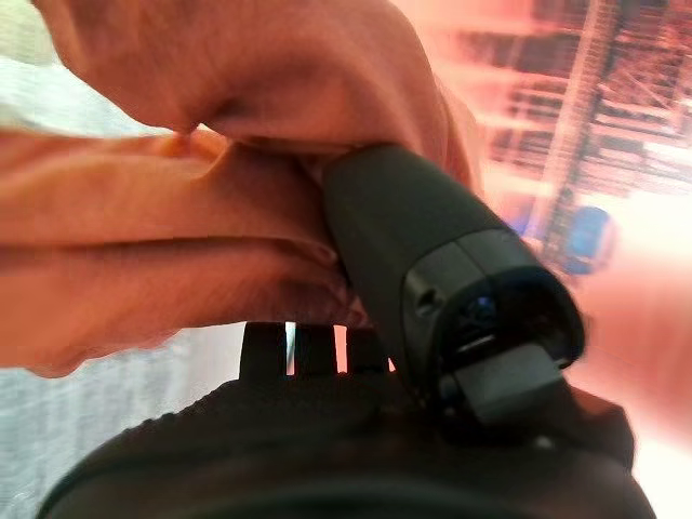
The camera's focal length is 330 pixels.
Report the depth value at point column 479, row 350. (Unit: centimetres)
The camera is 5.5 cm from point column 479, row 350.
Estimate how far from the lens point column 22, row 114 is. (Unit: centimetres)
That's 63.8 cm.
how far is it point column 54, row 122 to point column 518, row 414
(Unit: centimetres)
~96.1 cm
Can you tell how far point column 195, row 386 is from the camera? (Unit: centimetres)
Close to 139.6 cm.
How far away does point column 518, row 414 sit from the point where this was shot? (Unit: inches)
The camera is 1.9 in from point column 518, row 414.
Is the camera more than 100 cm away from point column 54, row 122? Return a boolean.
False
